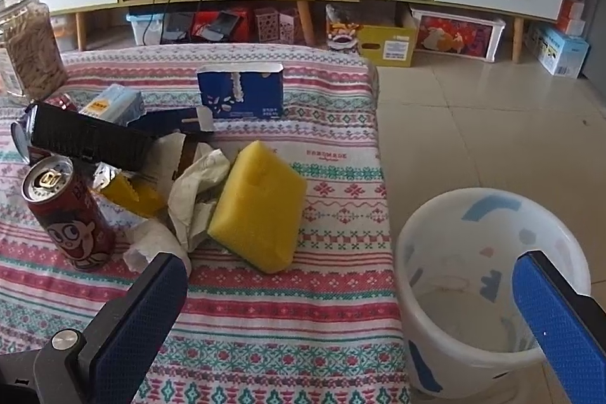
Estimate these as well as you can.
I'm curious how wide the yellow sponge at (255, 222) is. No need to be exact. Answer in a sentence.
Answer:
The estimated width of the yellow sponge at (255, 222) is 6 centimeters.
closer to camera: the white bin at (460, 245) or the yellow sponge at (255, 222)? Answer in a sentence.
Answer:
Of the two, the white bin at (460, 245) and the yellow sponge at (255, 222), the one nearest the camera is the yellow sponge.
